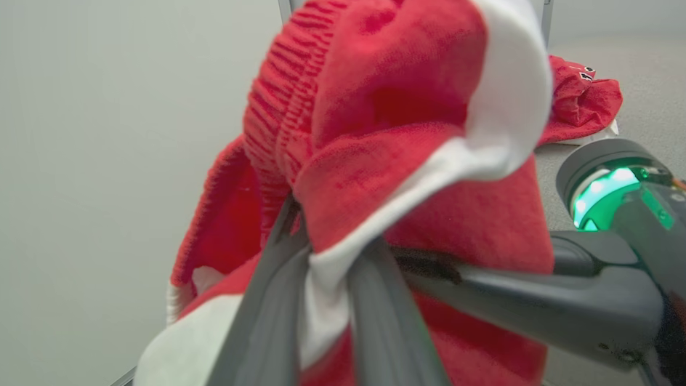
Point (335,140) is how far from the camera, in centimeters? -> It's about 7 centimeters away.
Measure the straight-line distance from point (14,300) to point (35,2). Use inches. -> 15 inches
